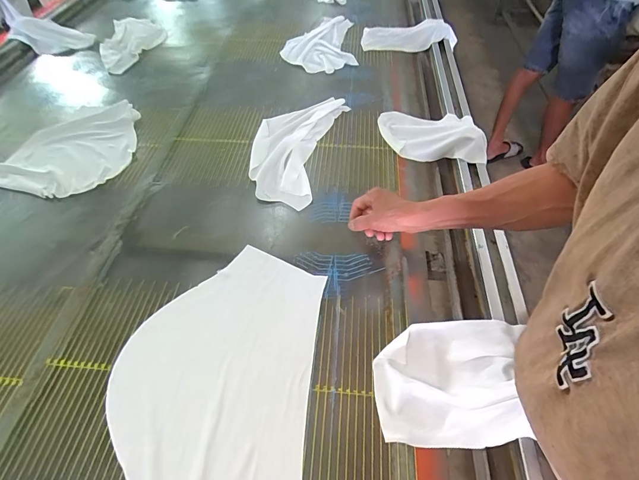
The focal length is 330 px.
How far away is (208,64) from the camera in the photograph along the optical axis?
0.949 metres

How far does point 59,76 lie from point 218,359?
3.793 feet

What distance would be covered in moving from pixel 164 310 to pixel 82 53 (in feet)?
3.060

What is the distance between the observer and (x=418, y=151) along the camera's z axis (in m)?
0.696

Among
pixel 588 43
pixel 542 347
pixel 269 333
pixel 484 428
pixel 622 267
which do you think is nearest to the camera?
pixel 622 267

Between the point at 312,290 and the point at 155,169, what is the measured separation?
44.4 centimetres

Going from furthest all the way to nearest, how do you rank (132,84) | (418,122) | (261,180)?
(132,84), (418,122), (261,180)

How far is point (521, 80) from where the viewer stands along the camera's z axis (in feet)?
5.460

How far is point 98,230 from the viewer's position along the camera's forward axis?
0.610 metres

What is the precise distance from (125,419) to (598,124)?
0.605m

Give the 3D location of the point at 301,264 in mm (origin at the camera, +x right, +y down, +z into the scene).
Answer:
(-29, 40, 543)

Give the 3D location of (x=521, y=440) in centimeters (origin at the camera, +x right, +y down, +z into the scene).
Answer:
(22.5, 22.3, 36.8)

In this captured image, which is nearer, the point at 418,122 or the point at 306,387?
the point at 306,387

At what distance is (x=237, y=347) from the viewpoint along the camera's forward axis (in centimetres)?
46.3

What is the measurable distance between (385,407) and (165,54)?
1099 millimetres

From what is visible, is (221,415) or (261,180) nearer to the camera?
(221,415)

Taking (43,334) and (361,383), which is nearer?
(361,383)

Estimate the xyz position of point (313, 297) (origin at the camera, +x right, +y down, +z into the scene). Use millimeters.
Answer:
(-10, 88, 510)

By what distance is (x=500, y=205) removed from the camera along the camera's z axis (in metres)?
0.450

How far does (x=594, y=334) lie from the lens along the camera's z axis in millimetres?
241

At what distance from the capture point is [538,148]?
1.862 meters

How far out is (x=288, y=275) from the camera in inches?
20.94

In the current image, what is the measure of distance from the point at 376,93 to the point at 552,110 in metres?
1.462
